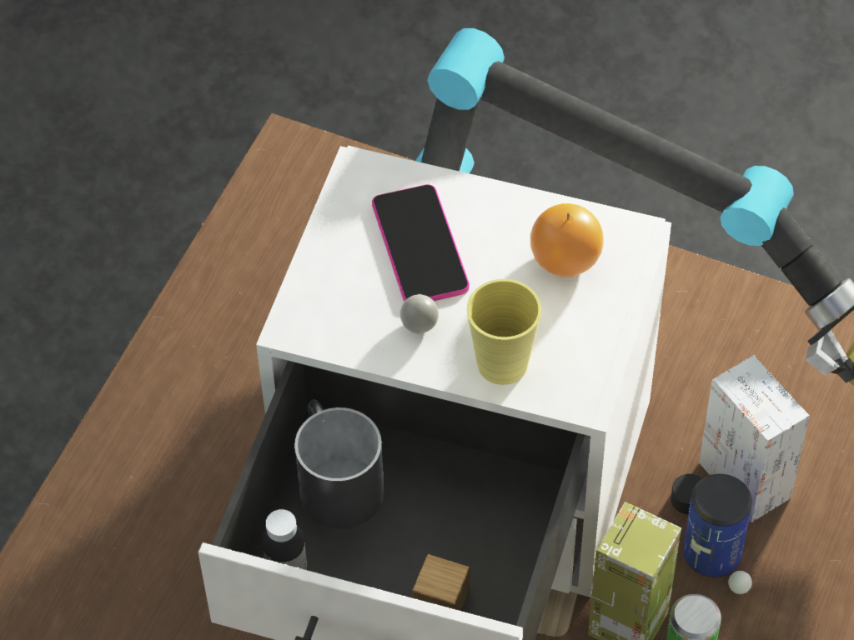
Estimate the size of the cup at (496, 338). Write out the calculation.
Physical size ≈ 10.8 cm
Edge pixels: (486, 379), (511, 279)
Size in pixels = √((511 − 486)² + (379 − 279)²) = 103 px
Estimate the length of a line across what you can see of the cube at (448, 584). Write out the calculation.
Physical size ≈ 5.3 cm
Edge pixels: (419, 575), (468, 591)
Size in pixels = √((468 − 419)² + (591 − 575)²) = 52 px
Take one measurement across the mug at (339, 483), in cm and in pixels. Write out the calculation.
Physical size ≈ 12.8 cm
Edge pixels: (336, 408), (342, 528)
Size in pixels = √((342 − 336)² + (528 − 408)²) = 120 px
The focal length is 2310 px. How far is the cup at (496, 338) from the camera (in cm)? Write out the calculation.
Distance from the camera = focal length × physical size / size in pixels = 2310 × 10.8 / 103 = 242.2 cm
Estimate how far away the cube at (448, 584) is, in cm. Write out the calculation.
Distance from the camera = focal length × physical size / size in pixels = 2310 × 5.3 / 52 = 235.4 cm
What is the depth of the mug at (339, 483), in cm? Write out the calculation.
Distance from the camera = focal length × physical size / size in pixels = 2310 × 12.8 / 120 = 246.4 cm
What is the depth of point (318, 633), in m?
2.31
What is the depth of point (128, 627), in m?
2.57
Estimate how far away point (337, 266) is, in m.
2.42
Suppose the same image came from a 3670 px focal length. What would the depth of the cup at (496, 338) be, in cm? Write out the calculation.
Distance from the camera = focal length × physical size / size in pixels = 3670 × 10.8 / 103 = 384.8 cm
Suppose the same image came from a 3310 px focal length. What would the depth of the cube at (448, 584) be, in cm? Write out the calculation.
Distance from the camera = focal length × physical size / size in pixels = 3310 × 5.3 / 52 = 337.4 cm
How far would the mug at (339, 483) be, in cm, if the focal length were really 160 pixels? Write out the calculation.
Distance from the camera = focal length × physical size / size in pixels = 160 × 12.8 / 120 = 17.1 cm
